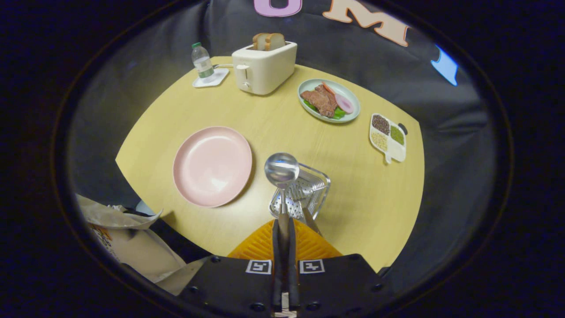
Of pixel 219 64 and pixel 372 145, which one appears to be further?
pixel 219 64

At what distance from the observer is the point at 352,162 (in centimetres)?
35.9

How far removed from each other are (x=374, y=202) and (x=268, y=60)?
1.691ft

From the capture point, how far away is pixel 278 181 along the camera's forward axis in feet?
0.584

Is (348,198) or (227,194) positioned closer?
(227,194)

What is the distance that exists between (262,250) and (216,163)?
29.2cm

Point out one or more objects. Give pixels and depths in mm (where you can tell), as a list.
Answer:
- plate (212, 166): 321 mm
- toaster (263, 67): 289 mm
- spoon (281, 169): 179 mm
- desk (273, 128): 376 mm
- bottle (202, 61)
- fork (301, 194): 316 mm

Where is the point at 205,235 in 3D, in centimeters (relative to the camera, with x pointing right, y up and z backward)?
(-19.6, -19.8, -27.1)

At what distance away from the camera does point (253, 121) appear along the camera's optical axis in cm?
37.9

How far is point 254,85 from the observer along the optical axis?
0.354m

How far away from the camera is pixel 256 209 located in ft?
1.003

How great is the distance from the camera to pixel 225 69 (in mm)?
448

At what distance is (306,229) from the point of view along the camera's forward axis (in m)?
0.118

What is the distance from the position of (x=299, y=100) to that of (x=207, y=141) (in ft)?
0.950

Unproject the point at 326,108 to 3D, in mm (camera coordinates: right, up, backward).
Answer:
(110, 172, -351)

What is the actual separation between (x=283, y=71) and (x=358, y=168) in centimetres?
41.0

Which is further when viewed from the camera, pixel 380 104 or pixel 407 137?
pixel 380 104

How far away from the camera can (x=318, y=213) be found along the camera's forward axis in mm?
313
